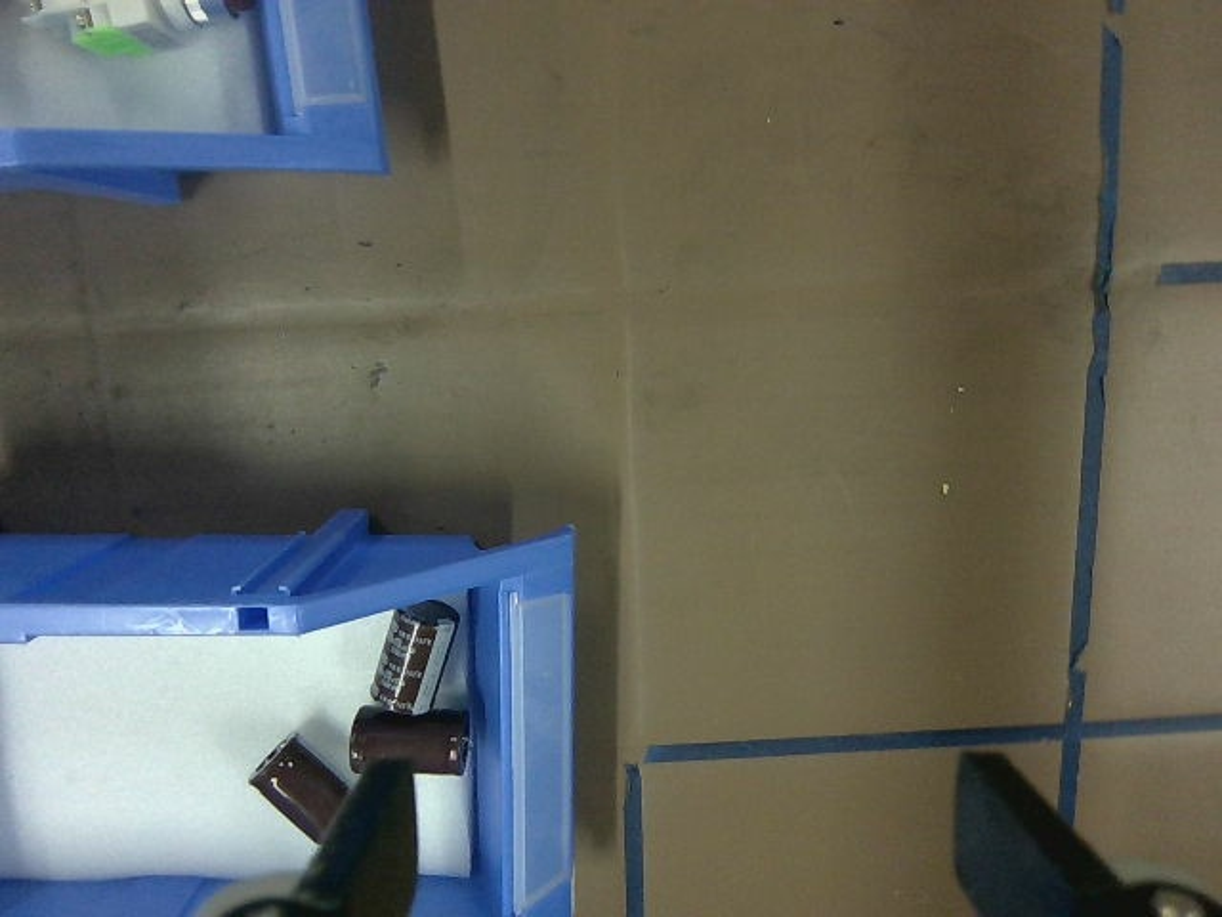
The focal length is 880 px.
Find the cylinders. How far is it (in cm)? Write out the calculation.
Pixel: (409, 736)
Edge pixels: (350, 739), (468, 742)
Apparent span = sqrt((468 - 350)^2 + (742 - 739)^2) = 118 px
Physical span: about 5.5 cm
Distance = focal length * physical span / apparent span = 880 * 5.5 / 118 = 41.0 cm
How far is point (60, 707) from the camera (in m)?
0.426
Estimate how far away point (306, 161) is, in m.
0.341
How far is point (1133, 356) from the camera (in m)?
0.437
